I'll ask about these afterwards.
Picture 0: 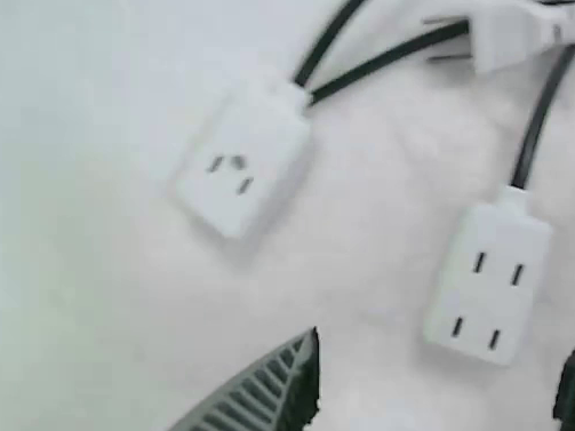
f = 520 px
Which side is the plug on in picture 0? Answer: right
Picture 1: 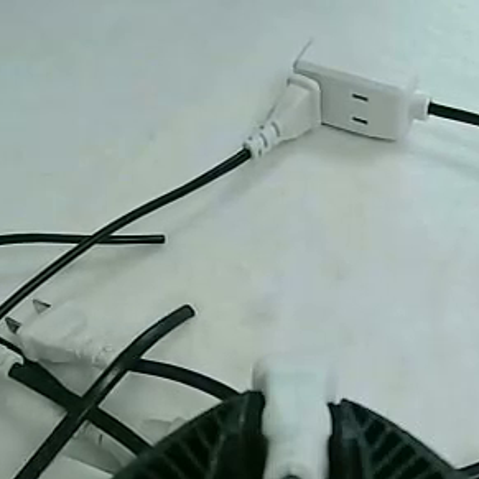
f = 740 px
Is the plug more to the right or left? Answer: right
